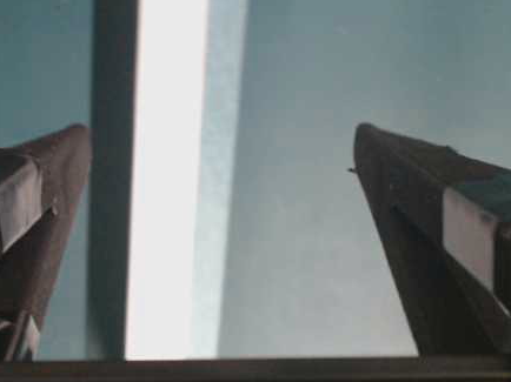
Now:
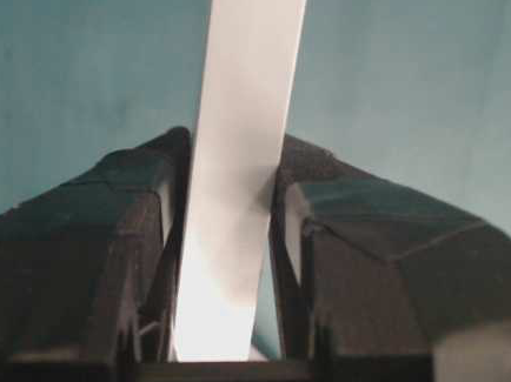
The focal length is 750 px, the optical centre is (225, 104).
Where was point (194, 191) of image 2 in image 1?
moved
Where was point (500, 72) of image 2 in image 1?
out of view
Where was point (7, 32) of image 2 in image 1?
out of view
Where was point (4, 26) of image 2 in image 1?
out of view
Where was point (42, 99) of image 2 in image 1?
out of view
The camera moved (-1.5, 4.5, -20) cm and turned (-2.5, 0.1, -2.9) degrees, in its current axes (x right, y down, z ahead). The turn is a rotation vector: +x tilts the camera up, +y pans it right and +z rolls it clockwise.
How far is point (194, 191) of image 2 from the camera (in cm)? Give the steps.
In image 1: it moved, so can't triangulate
Depth by eye ≈ 12.9 cm
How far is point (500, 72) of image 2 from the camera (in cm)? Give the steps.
In image 1: out of view, so can't triangulate
Depth by eye ≈ 41.4 cm
